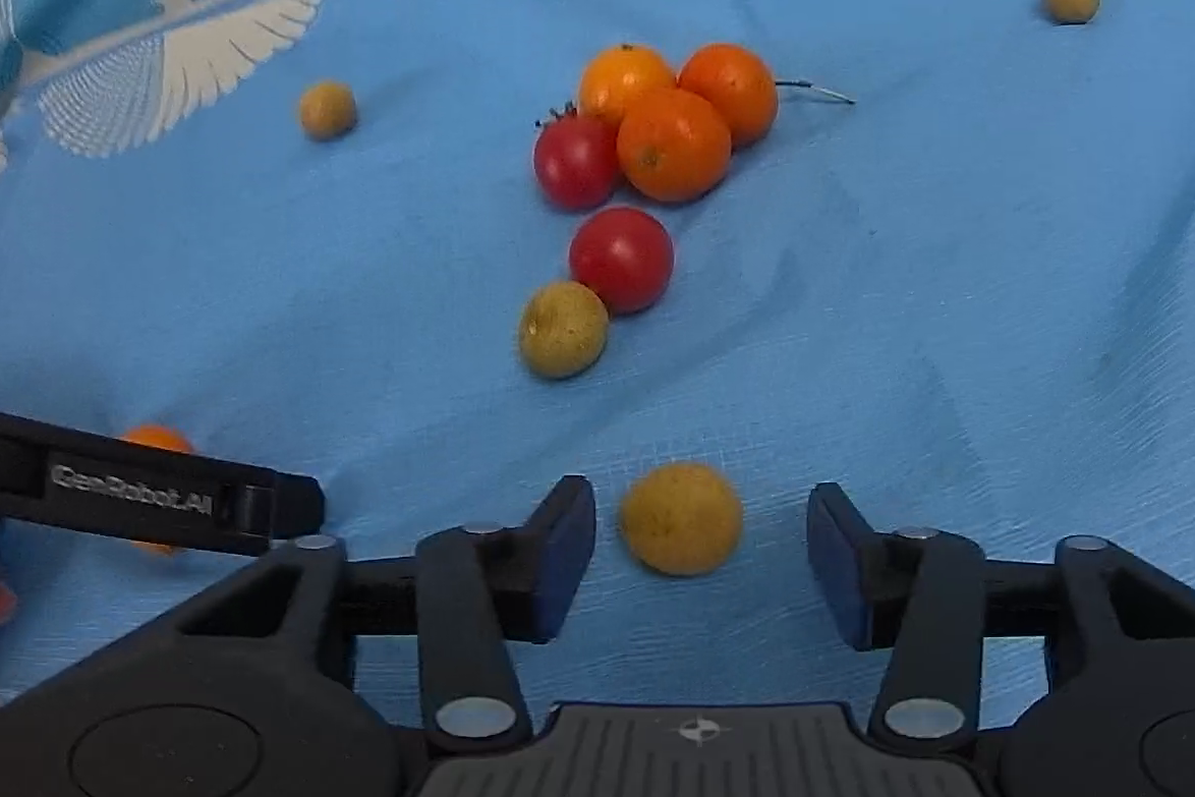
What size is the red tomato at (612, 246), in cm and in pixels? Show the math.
Real size: about 3.0 cm
Opposite edges: (585, 222), (663, 291)
Apparent size = sqrt((663 - 585)^2 + (291 - 222)^2) = 104 px
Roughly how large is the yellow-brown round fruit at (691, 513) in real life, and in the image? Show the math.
Real size: about 2.6 cm
Opposite edges: (632, 553), (732, 486)
Apparent size = sqrt((732 - 632)^2 + (553 - 486)^2) = 120 px
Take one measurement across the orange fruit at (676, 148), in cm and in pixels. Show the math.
Real size: about 3.7 cm
Opposite edges: (626, 117), (722, 177)
Apparent size = sqrt((722 - 626)^2 + (177 - 117)^2) = 113 px
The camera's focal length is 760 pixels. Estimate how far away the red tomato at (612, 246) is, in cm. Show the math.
Distance = focal length * real size / apparent size = 760 * 3.0 / 104 = 21.9 cm
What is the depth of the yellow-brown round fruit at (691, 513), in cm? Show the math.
Distance = focal length * real size / apparent size = 760 * 2.6 / 120 = 16.5 cm
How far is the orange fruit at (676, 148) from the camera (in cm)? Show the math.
Distance = focal length * real size / apparent size = 760 * 3.7 / 113 = 24.9 cm
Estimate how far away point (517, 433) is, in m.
0.199
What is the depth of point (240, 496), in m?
0.153
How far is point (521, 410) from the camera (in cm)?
20.4
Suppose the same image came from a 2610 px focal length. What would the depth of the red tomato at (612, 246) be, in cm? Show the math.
Distance = focal length * real size / apparent size = 2610 * 3.0 / 104 = 75.3 cm
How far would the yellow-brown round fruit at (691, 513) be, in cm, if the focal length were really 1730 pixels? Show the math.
Distance = focal length * real size / apparent size = 1730 * 2.6 / 120 = 37.5 cm
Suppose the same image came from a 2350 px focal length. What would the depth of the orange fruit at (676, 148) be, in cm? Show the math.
Distance = focal length * real size / apparent size = 2350 * 3.7 / 113 = 76.9 cm
